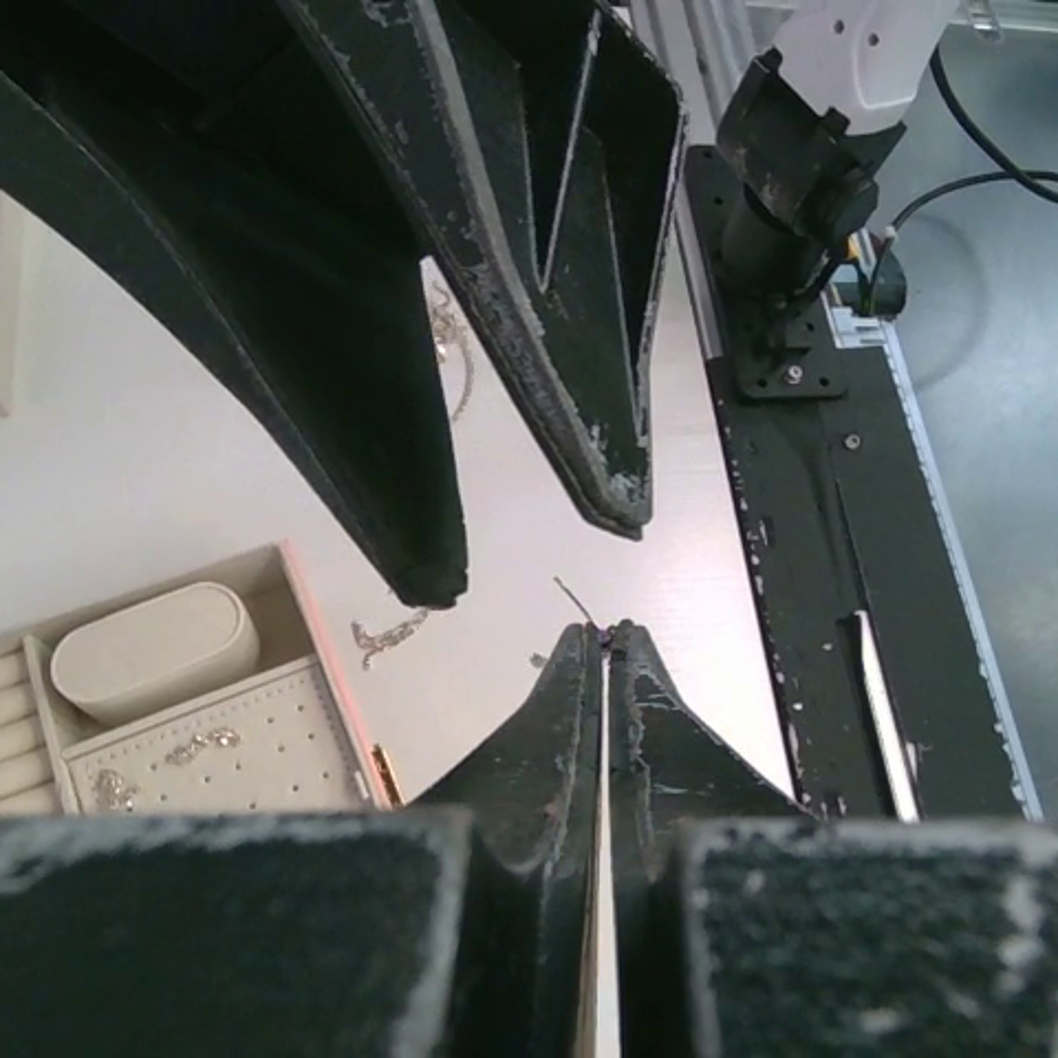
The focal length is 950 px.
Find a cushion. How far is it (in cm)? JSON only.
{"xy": [153, 644], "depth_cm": 36.3}
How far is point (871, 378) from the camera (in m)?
0.59
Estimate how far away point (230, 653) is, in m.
0.37
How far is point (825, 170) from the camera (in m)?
0.47
